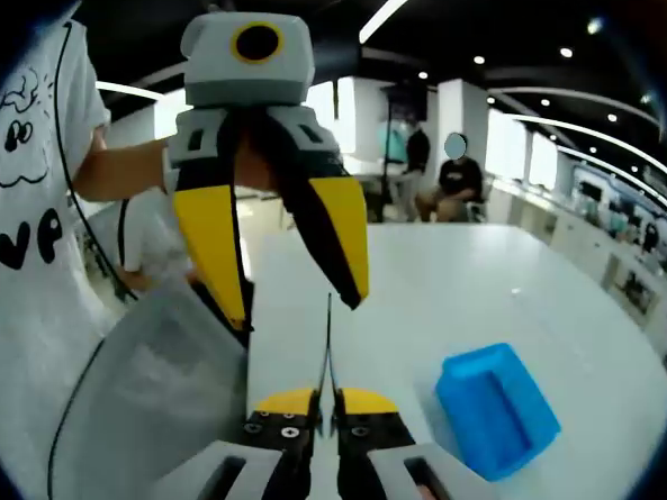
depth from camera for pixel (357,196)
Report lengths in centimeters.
approx. 10.5 centimeters

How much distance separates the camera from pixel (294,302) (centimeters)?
approx. 43.3 centimeters

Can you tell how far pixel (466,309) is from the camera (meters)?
approx. 0.414 meters

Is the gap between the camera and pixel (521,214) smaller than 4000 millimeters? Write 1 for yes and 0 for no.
1

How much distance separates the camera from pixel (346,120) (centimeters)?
approx. 361.6 centimeters

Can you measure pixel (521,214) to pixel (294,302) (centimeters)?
approx. 323.3 centimeters

